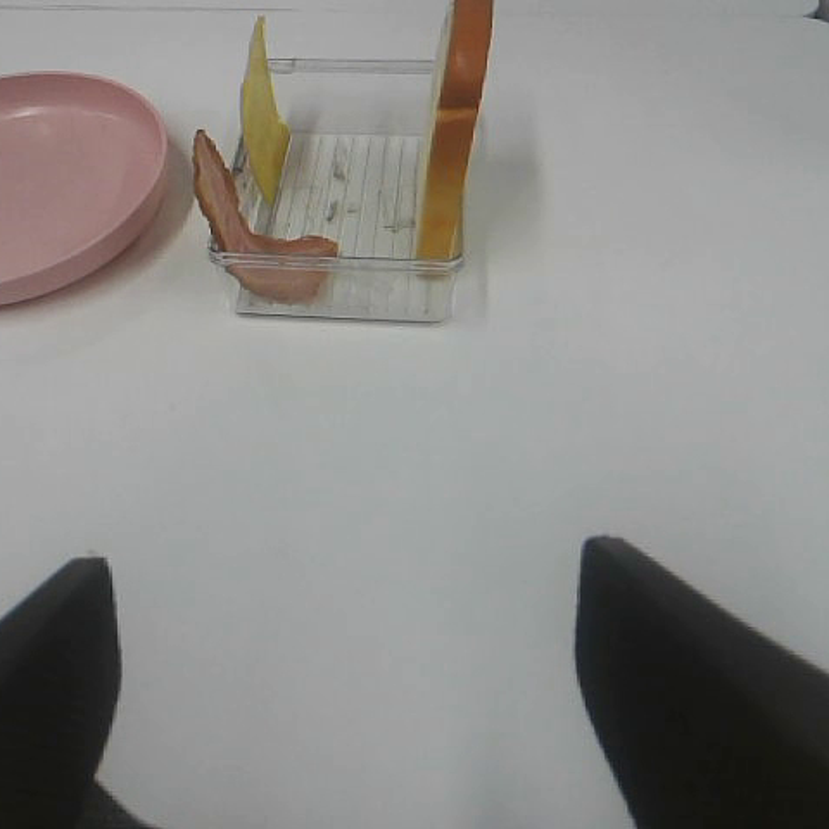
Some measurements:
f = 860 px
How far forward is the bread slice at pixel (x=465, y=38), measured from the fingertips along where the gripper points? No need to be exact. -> 0.34m
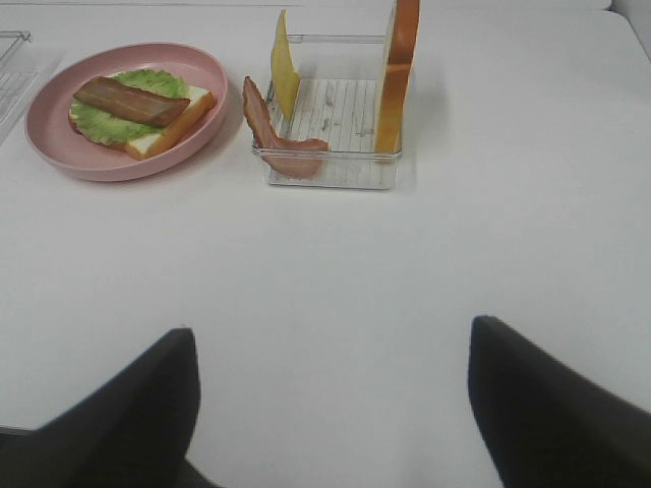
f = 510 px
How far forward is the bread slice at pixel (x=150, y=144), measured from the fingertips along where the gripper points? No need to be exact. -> 0.39m
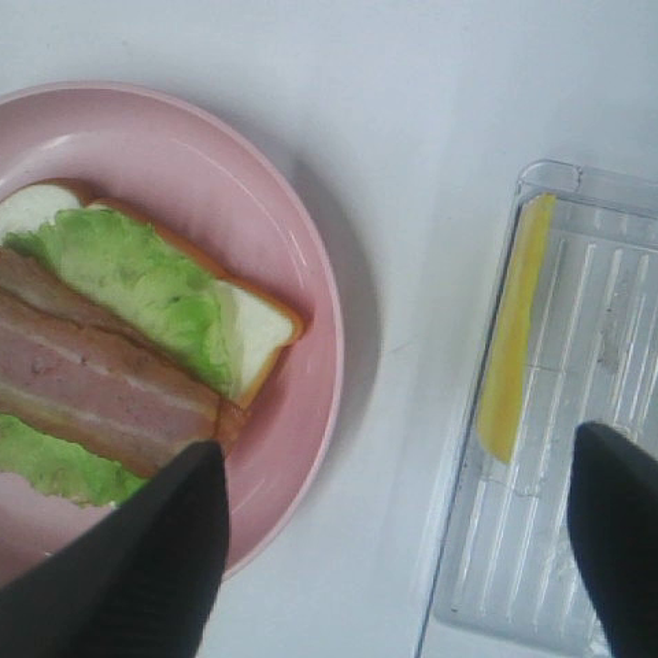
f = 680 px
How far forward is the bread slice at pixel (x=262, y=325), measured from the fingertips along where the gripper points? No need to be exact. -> 0.14m
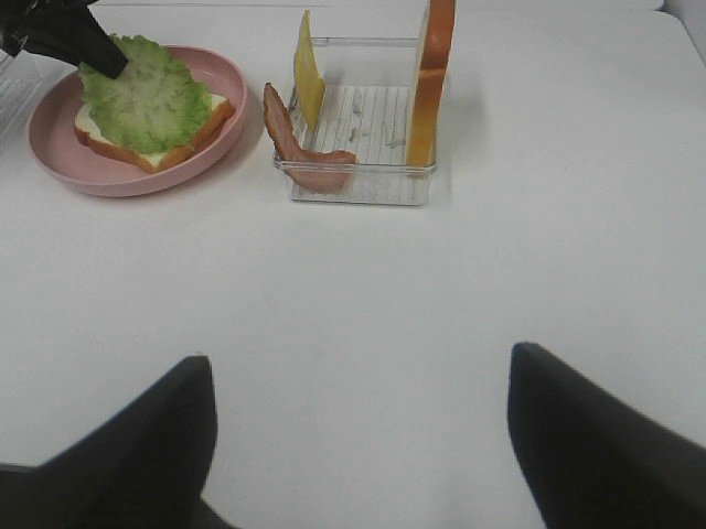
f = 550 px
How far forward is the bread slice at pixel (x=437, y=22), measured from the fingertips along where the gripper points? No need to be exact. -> 0.34m
